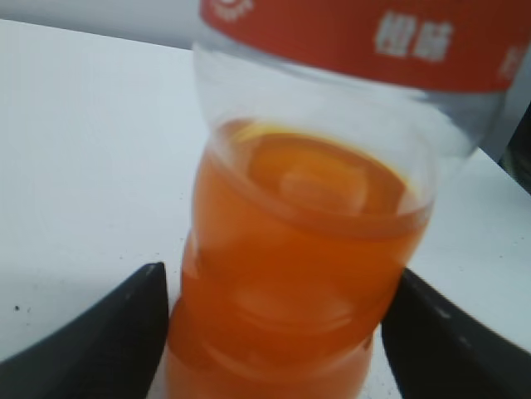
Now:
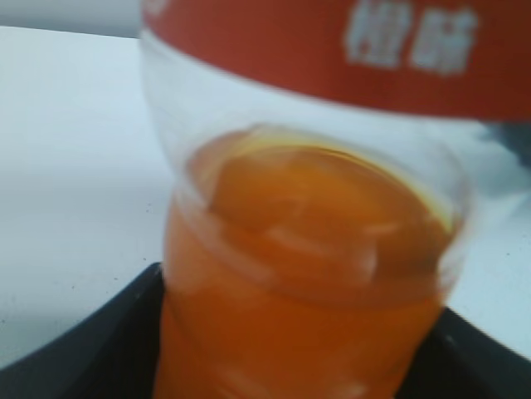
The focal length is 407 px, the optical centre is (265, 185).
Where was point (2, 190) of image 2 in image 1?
[59, 174]
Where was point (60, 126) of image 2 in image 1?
[105, 122]
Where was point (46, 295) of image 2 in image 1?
[106, 264]
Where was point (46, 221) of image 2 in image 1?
[100, 202]
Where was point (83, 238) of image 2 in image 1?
[134, 219]
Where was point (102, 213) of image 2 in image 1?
[149, 199]
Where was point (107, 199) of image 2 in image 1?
[152, 188]
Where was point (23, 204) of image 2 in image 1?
[79, 187]
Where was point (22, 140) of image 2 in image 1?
[72, 131]
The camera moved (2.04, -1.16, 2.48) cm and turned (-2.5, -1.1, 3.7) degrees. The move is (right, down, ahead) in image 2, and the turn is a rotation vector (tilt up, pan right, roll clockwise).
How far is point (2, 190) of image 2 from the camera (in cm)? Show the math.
Same point in image 1: (59, 174)
Lens distortion: small
Without the rotation = (59, 174) rotated by (2.5, 1.1, -3.7) degrees = (68, 169)
Shift in x = 68 − 2 = 66 px
Pixels from centre = 68 − 265 = -197 px
Depth = (focal length × move right − pixels from centre × move ahead) ÷ shift = (407 × 2.04 − (-197) × 2.48) ÷ 66 = (830.28 − (-488.56)) ÷ 66 = 1318.84 ÷ 66 = 20.0 cm
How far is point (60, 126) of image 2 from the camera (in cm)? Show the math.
Same point in image 1: (105, 122)
Lens distortion: small
Without the rotation = (105, 122) rotated by (2.5, 1.1, -3.7) degrees = (109, 114)
Shift in x = 109 − 60 = 49 px
Pixels from centre = 109 − 265 = -156 px
Depth = (focal length × move right − pixels from centre × move ahead) ÷ shift = (407 × 2.04 − (-156) × 2.48) ÷ 49 = (830.28 − (-386.88)) ÷ 49 = 1217.16 ÷ 49 = 24.8 cm
